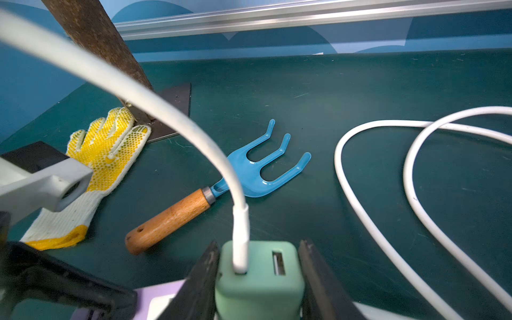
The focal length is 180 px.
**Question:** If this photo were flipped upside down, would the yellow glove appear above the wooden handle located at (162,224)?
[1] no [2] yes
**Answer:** [1] no

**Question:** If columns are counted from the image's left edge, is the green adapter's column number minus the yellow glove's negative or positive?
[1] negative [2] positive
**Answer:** [2] positive

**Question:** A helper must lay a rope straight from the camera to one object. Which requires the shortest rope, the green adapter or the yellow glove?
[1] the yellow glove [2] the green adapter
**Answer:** [2] the green adapter

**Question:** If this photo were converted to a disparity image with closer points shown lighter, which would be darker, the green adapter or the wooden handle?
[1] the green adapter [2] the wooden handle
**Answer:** [2] the wooden handle

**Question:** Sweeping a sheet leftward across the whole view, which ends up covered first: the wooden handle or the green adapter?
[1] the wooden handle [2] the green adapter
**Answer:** [2] the green adapter

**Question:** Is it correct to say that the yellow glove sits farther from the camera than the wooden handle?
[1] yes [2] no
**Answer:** [1] yes

